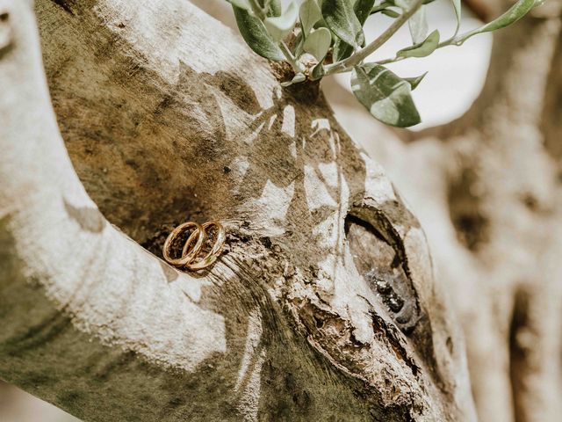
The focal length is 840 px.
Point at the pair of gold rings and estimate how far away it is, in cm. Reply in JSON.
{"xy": [197, 247], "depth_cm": 38.8}
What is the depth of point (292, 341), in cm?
38.7
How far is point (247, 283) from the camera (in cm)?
38.7
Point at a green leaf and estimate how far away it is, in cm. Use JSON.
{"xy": [385, 95], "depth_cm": 38.1}
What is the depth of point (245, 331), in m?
0.381
